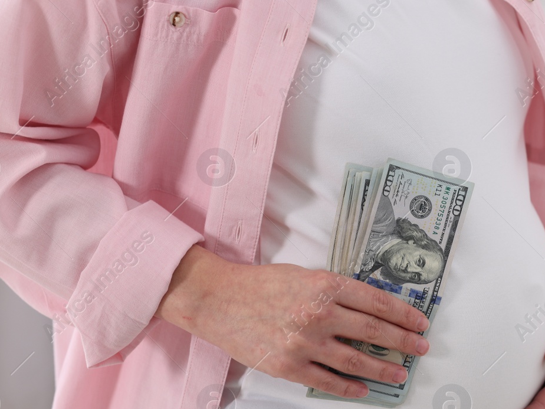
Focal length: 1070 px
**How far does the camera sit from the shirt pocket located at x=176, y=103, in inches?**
26.7 in.

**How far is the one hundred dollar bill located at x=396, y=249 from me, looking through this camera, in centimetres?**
68.2 cm.

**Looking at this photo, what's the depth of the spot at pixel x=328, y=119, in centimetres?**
66.2 cm.

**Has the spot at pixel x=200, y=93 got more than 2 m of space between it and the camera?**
No.

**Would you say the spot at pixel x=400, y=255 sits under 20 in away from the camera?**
No.

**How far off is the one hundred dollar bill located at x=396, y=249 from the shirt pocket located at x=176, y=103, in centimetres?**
16.8 cm.

